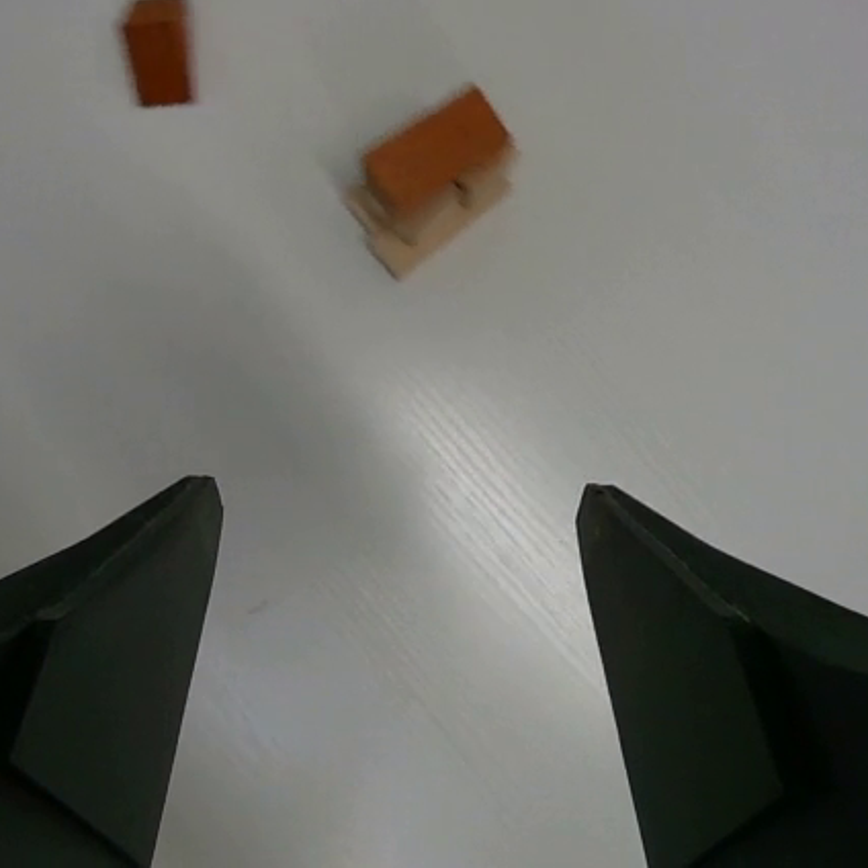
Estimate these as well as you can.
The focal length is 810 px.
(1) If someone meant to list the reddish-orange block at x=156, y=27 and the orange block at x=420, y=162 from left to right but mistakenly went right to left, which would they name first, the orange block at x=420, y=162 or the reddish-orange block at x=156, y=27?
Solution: the orange block
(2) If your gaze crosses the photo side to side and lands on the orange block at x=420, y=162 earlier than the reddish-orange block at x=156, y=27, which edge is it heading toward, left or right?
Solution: left
